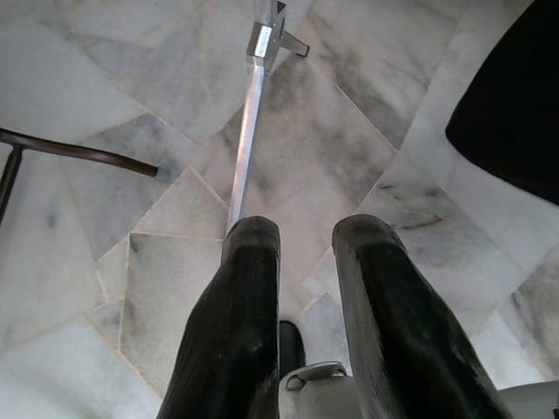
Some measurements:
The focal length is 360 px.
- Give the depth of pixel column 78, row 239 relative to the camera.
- 65.5cm
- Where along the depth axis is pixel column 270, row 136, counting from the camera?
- 72.0cm
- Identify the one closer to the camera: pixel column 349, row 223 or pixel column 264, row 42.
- pixel column 349, row 223
